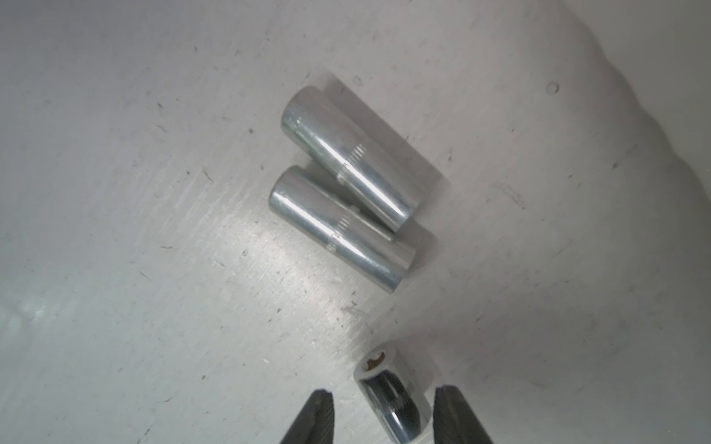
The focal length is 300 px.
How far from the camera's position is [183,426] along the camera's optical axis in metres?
0.130

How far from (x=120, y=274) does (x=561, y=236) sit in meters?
0.164

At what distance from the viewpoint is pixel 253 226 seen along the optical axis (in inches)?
4.35

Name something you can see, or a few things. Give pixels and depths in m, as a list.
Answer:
- short chrome socket [395,400]: 0.104 m

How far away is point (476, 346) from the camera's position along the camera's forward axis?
11.0 centimetres

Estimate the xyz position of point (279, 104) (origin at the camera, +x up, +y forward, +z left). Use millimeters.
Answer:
(37, 102, 26)

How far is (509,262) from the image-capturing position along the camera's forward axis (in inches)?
4.08

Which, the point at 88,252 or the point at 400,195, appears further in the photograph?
the point at 88,252

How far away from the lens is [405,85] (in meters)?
0.098

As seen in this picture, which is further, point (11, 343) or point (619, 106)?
point (11, 343)

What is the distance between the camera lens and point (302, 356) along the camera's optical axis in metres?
0.118

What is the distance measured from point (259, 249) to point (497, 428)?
110mm

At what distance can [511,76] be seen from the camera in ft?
0.306

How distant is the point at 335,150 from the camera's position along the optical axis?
0.310 ft

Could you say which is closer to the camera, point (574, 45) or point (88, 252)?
point (574, 45)

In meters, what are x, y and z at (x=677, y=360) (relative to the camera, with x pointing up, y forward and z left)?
(-0.044, 0.102, -0.110)

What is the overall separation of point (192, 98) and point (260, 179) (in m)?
0.035

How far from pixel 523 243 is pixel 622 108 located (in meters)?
0.047
